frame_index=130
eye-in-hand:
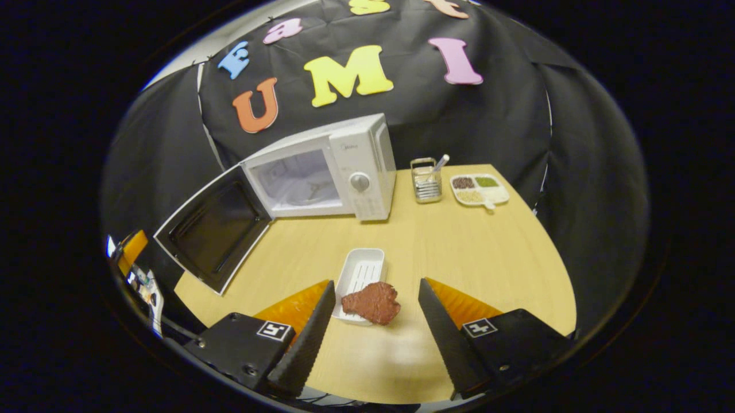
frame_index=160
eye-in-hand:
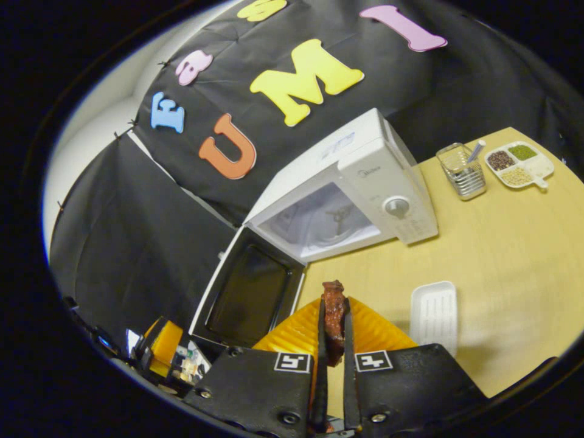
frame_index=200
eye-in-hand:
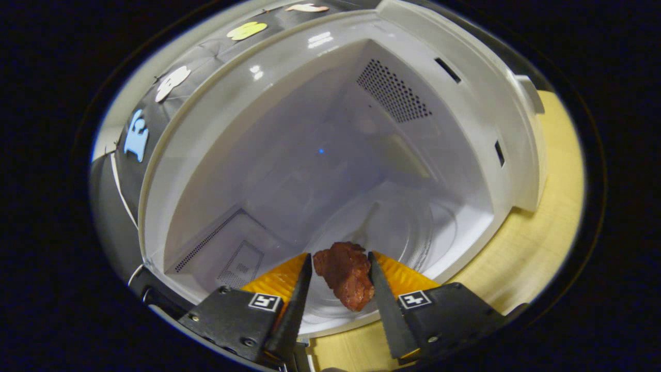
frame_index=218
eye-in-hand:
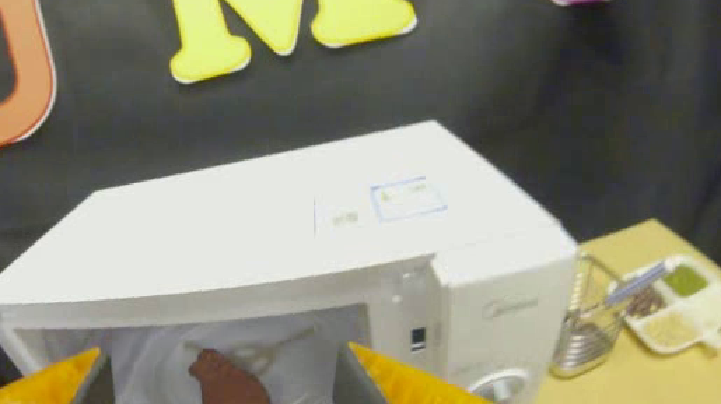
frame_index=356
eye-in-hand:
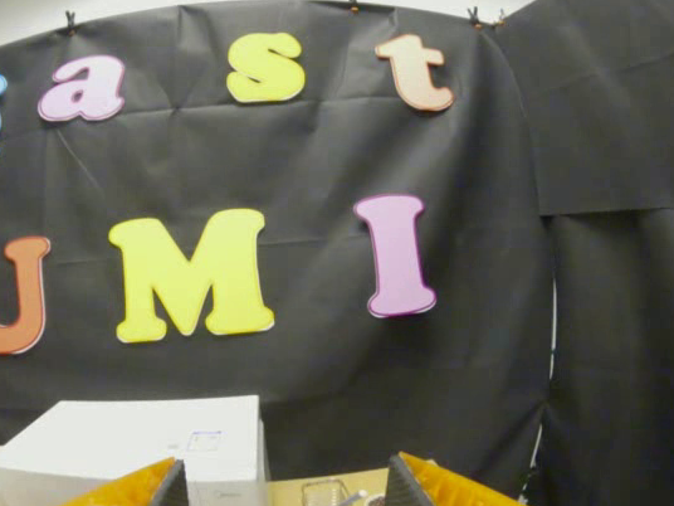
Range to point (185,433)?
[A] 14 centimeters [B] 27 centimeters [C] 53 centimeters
C

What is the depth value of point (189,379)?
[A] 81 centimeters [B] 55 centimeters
A

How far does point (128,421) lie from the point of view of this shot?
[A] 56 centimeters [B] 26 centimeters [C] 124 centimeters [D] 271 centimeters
A

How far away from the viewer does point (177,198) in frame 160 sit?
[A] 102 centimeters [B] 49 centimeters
A

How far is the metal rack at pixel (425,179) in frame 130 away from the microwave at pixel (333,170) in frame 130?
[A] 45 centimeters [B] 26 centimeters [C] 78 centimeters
B

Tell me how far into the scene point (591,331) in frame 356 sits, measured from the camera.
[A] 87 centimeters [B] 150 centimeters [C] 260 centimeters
A

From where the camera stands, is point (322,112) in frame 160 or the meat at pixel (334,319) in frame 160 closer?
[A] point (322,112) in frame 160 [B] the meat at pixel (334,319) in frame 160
B

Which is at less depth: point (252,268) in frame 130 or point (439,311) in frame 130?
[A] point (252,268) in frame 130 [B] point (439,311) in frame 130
B

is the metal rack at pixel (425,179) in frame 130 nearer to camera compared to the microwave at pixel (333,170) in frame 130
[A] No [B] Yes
A

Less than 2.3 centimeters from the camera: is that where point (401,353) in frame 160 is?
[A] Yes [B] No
B

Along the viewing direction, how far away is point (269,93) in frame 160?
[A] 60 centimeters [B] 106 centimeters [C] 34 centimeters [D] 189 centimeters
A

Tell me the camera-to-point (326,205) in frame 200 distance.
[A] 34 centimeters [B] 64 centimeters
A

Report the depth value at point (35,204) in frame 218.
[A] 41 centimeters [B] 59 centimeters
B

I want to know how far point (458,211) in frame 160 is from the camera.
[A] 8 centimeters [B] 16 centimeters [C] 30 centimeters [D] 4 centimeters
C

